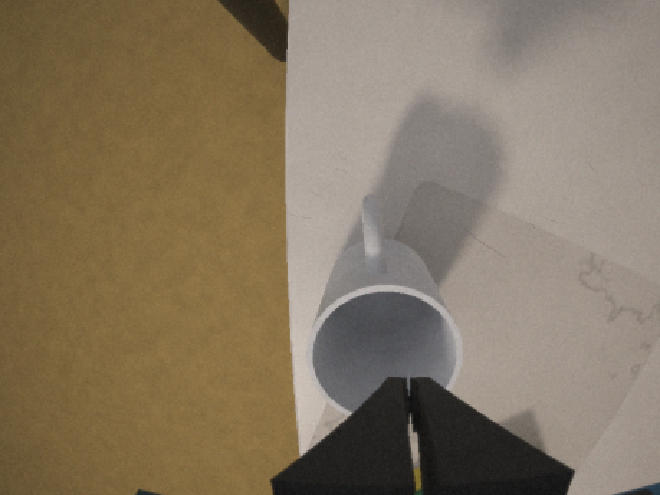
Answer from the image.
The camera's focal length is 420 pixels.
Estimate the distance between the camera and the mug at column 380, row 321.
30.5 cm.
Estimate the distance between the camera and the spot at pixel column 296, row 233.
30.1 cm.
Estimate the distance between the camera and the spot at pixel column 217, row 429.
141.7 cm.
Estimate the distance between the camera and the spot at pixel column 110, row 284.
133.5 cm.
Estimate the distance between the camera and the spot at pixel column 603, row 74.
25.3 cm.
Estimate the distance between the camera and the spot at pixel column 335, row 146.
28.5 cm.
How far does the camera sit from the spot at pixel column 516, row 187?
27.9 cm.
